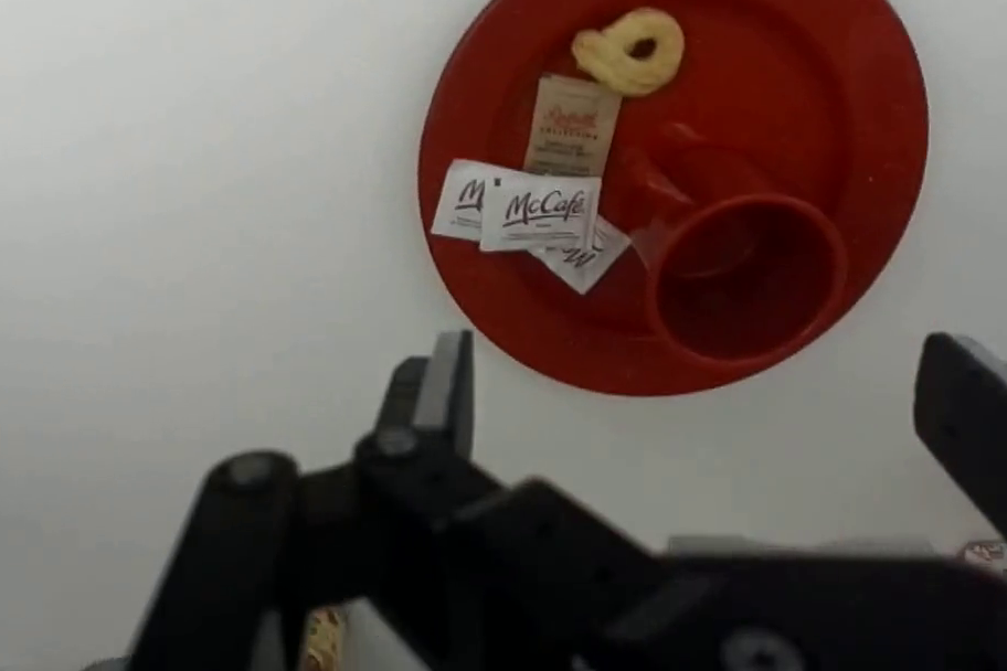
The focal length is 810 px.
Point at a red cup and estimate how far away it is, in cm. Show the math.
Location: (742, 262)
Opposite edges: (681, 127), (778, 360)
Size in the image = sqrt((778 - 681)^2 + (360 - 127)^2) = 252 px
True size: about 12.7 cm
Depth = focal length * true size / size in the image = 810 * 12.7 / 252 = 40.8 cm
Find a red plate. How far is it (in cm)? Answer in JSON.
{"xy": [781, 65], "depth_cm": 40.4}
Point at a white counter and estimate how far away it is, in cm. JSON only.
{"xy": [163, 151], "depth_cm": 40.8}
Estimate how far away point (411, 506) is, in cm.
10.3
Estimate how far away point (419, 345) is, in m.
0.467
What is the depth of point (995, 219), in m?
0.452
